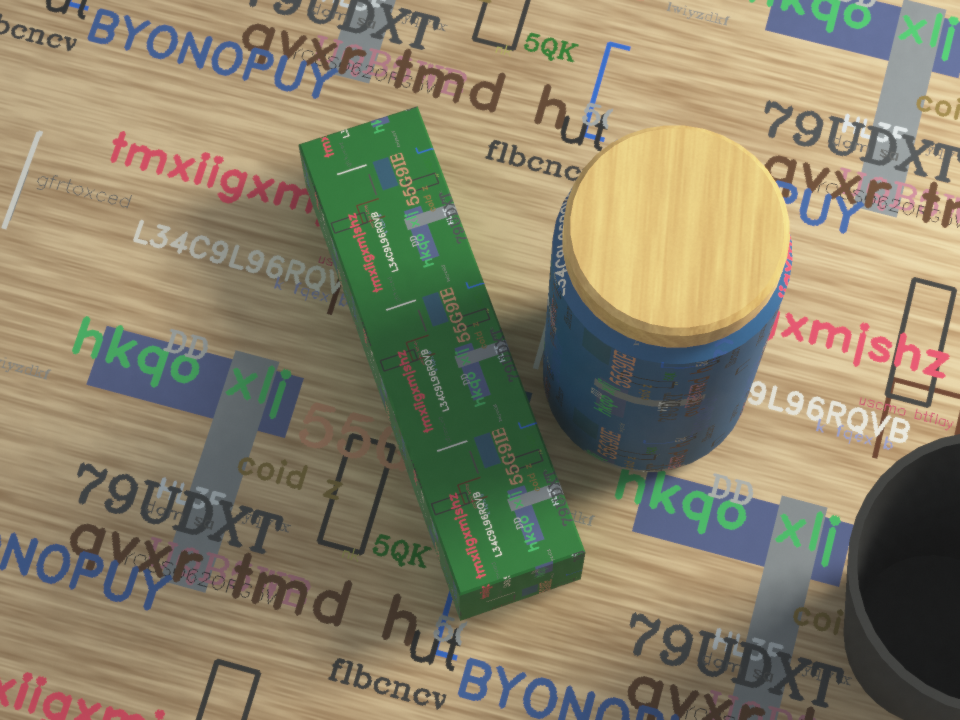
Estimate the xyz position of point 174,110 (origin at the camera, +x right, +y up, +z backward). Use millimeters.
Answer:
(-117, 96, -897)

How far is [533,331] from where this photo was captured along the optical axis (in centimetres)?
86.9

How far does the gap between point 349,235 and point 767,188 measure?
0.176 m

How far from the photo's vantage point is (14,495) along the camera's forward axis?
33.42 inches

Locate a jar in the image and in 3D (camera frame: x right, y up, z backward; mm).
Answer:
(662, 295), at (56, 20, -713)

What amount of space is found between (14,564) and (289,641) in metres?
0.103

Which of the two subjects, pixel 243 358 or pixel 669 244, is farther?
pixel 243 358

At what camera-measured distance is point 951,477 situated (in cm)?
77.4

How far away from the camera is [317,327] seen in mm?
869

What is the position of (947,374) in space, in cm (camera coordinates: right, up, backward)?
(17.2, -0.5, -86.3)

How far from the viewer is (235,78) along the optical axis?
0.901m

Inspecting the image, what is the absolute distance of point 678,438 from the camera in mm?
808

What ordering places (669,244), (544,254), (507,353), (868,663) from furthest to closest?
(544,254), (507,353), (868,663), (669,244)

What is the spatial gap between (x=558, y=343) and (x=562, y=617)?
113 millimetres

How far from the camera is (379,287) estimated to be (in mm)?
829

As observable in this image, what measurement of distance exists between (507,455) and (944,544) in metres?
0.159

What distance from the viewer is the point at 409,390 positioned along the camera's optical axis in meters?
0.817
